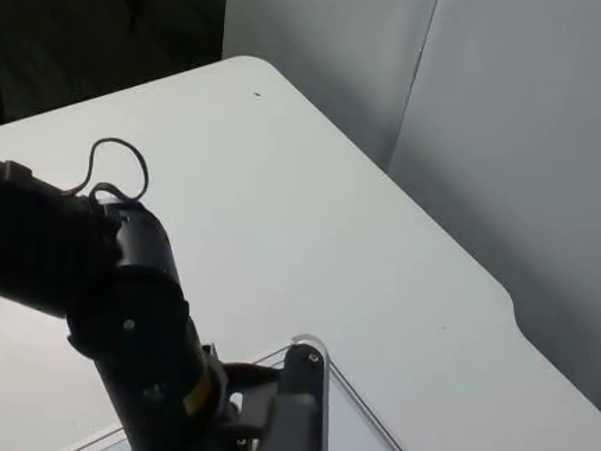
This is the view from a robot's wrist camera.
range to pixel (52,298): 14 inches
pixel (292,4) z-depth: 45 inches
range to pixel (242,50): 52 inches
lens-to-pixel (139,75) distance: 94 inches
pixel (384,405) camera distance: 31 inches
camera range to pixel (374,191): 39 inches
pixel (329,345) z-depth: 32 inches
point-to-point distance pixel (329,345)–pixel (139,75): 68 inches
